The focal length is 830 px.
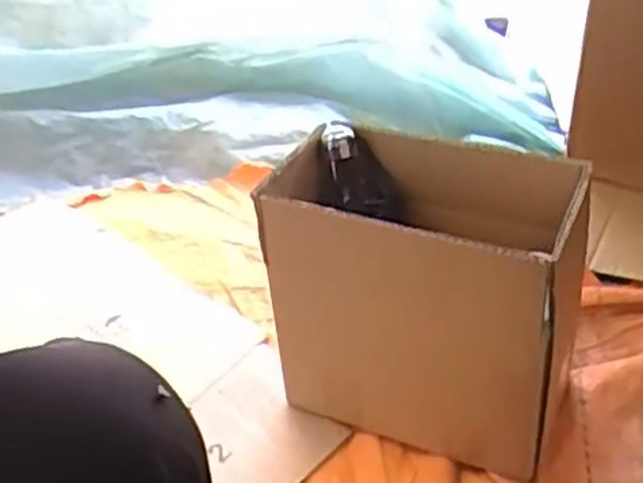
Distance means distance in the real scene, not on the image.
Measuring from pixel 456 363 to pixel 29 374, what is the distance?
48.5 cm

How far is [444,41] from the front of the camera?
141.9 centimetres

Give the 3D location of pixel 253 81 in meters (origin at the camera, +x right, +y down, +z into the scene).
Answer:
(-0.110, -0.260, 1.337)

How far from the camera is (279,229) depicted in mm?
733

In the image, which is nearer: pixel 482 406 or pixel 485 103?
pixel 482 406

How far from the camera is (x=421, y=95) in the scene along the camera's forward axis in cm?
124.2

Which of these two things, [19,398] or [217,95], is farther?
[217,95]

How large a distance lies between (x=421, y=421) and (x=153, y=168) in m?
0.642

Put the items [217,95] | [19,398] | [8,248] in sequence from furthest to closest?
[217,95] > [8,248] > [19,398]

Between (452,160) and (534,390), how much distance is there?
8.42 inches

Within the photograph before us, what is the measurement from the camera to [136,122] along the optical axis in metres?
1.268

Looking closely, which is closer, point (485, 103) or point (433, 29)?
point (485, 103)

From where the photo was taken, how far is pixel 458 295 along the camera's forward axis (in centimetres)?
68.8

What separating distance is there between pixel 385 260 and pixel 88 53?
0.846 m

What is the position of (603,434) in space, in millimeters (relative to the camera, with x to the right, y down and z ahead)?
(274, 188, 817)

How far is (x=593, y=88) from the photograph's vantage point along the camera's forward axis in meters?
1.050

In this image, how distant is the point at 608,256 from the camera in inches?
40.66

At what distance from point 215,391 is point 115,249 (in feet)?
1.043

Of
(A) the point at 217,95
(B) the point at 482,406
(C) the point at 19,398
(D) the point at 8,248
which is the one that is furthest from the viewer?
(A) the point at 217,95

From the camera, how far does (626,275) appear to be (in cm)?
99.5

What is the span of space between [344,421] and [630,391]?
28.8 cm

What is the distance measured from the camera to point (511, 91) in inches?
50.61

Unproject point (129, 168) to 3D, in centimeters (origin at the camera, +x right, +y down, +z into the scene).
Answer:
(-29.5, -11.2, 126.2)
